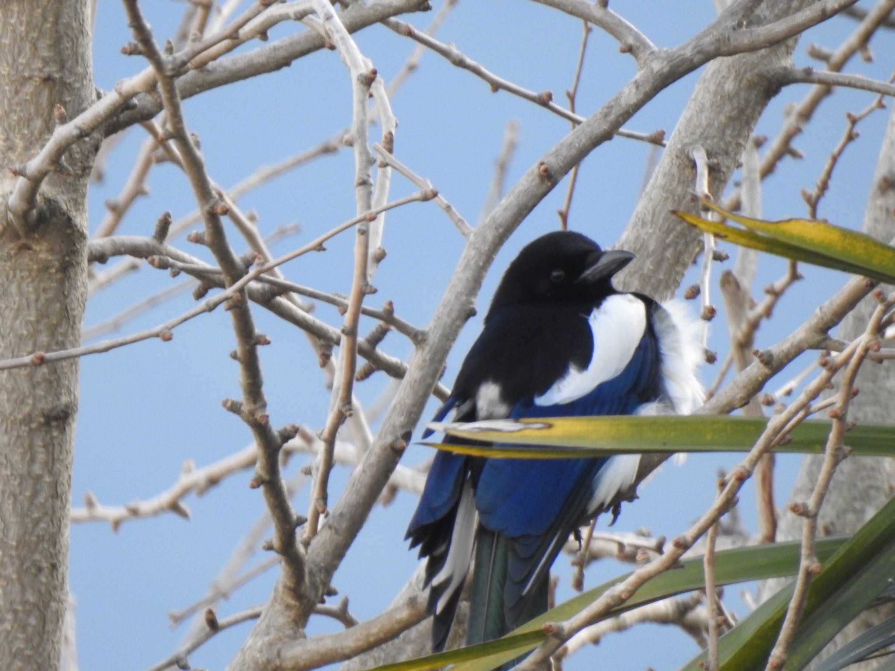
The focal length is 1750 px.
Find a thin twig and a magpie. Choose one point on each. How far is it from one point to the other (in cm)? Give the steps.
Thin twig: pixel (506, 83), depth ≈ 109.9 cm
Magpie: pixel (542, 378), depth ≈ 104.1 cm
Difference in the image plane ≈ 18.5 cm
Depth difference = 109.9 - 104.1 = 5.8 cm
Total distance = √(difference in the image plane² + depth difference²) = √(18.5² + 5.8²) = 19.4 cm
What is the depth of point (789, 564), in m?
0.844
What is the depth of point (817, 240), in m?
0.745
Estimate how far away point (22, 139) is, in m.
0.953
